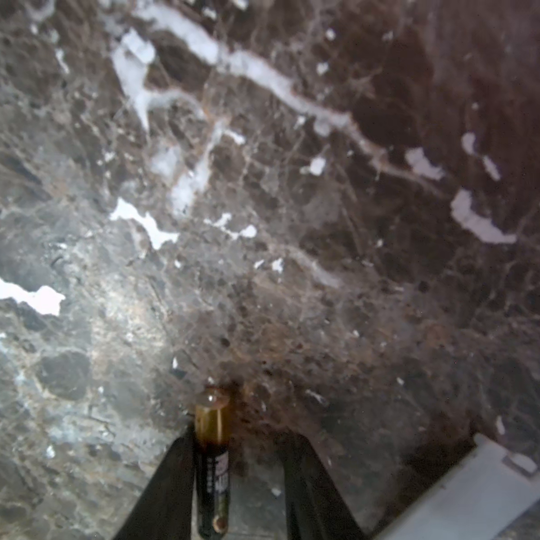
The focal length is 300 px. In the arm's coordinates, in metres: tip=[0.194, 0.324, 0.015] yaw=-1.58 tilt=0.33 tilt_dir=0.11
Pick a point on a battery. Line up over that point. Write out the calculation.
Battery: pixel (213, 402)
Where the gripper would land: (234, 453)
Offset right in the picture ≈ -0.006 m
Offset up in the picture ≈ 0.018 m
Picture right, in the arm's axes = (cos(yaw), sin(yaw)) = (cos(-1.58), sin(-1.58)) = (-0.009, -1.000)
Picture up, in the arm's axes = (-sin(yaw), cos(yaw)) = (1.000, -0.009)
Move = offset right × picture right + offset up × picture up = -0.006 × (-0.009, -1.000) + 0.018 × (1.000, -0.009) = (0.018, 0.006) m
Target = tip + move = (0.194, 0.324) + (0.018, 0.006) = (0.212, 0.330) m
Length of the move = √(0.018² + 0.006²) = 0.019 m
Lined up to begin with (within 0.02 m)? 0.019 < 0.02, so yes
